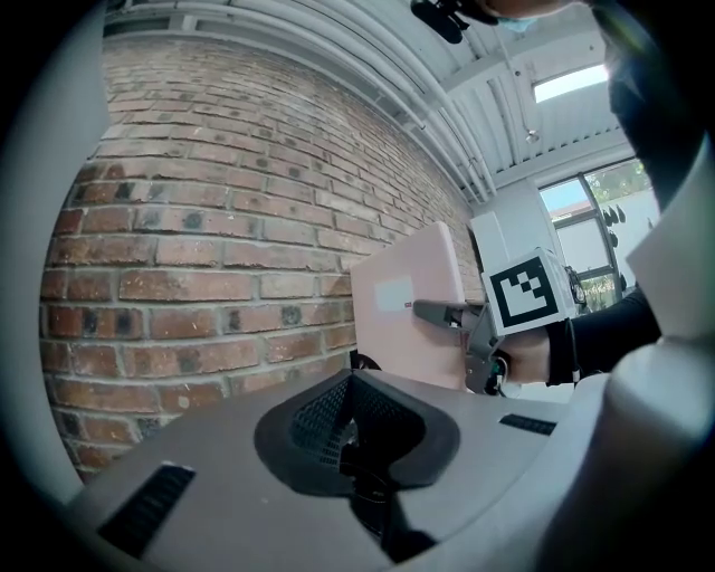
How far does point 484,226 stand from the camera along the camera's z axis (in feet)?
4.856

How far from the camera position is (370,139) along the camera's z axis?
26.77 inches

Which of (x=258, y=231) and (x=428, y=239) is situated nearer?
(x=428, y=239)

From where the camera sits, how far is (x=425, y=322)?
25.2 centimetres

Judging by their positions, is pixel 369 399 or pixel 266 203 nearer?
pixel 369 399

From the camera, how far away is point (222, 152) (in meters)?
0.259

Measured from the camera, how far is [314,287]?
35.6 centimetres

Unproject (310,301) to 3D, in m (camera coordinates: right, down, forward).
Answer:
(-0.096, 0.032, 0.343)

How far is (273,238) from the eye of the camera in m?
0.316

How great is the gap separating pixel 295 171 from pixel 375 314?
40.9cm

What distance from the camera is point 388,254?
1.039 feet

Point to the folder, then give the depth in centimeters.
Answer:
[409,307], 27.7 centimeters

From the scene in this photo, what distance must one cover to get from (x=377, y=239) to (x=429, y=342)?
370mm

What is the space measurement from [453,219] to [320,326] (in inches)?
56.55

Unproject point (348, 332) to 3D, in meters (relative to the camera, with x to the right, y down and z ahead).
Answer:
(-0.019, 0.110, 0.387)

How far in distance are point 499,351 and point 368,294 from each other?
262 mm

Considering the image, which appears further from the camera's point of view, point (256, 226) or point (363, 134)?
point (363, 134)

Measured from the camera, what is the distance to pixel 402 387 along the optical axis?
81mm
